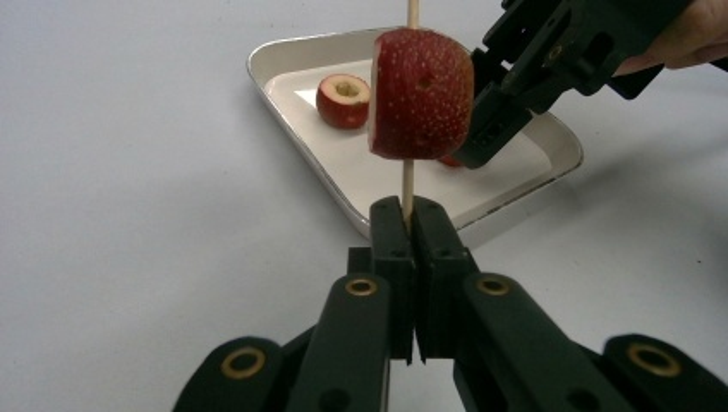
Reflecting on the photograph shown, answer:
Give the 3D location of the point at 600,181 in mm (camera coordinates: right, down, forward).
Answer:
(141, -14, 220)

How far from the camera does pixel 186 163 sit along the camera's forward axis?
0.16 meters

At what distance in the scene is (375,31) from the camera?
0.24 m

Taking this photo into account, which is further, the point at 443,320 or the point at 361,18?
the point at 361,18

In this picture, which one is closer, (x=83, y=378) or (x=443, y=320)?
(x=443, y=320)

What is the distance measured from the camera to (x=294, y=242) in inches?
5.89

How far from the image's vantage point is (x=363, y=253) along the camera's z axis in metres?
0.09

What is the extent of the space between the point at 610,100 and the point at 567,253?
186 millimetres

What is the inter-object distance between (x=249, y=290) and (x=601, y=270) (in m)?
0.16

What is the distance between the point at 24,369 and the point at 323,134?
0.465 ft

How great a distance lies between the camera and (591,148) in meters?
0.24

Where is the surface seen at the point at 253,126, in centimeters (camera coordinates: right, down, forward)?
(-5.6, -4.0, 18.9)

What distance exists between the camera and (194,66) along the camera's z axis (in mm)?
211

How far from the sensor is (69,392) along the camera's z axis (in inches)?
4.05

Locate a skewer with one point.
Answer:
(407, 182)

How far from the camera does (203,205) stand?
15.2 centimetres

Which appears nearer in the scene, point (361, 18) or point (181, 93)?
point (181, 93)

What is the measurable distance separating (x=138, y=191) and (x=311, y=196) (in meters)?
0.07
